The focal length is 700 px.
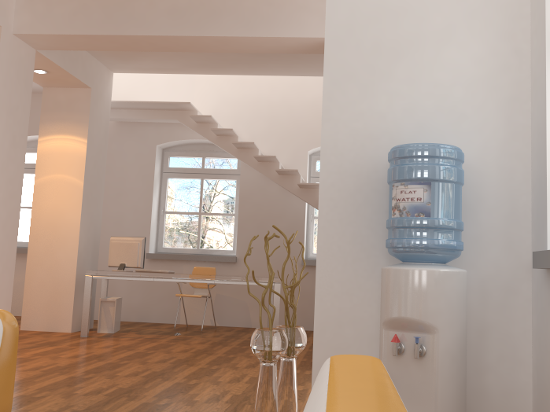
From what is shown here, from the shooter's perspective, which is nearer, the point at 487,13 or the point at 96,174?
the point at 487,13

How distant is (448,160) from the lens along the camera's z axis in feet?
10.8

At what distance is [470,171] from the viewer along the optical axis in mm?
3682

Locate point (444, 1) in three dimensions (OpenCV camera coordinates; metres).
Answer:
(0.94, -1.13, 3.78)

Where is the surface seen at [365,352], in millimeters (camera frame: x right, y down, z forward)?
(472, 763, 3662)

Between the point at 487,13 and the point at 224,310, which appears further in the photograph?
the point at 224,310

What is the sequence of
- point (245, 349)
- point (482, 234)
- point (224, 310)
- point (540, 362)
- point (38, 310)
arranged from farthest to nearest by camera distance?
point (224, 310) > point (38, 310) > point (245, 349) > point (482, 234) > point (540, 362)

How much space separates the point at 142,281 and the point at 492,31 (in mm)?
7635

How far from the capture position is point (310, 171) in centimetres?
1060

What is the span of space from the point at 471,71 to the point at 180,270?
7240mm

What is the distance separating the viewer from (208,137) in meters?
9.78

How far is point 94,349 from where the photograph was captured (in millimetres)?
6985

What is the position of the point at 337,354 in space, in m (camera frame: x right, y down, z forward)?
(0.33, 0.77, 3.68)

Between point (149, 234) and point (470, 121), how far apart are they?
24.3 ft

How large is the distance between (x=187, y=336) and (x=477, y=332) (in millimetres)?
5510

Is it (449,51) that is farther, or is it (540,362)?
(449,51)

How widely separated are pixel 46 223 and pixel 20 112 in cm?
205

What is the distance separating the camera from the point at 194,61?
8.73 meters

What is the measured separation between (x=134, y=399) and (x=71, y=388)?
0.57 metres

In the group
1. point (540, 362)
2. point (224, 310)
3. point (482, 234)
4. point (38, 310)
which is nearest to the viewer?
point (540, 362)

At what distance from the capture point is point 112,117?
9971 millimetres

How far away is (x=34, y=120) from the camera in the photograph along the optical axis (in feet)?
35.5

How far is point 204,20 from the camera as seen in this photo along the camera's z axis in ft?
21.3
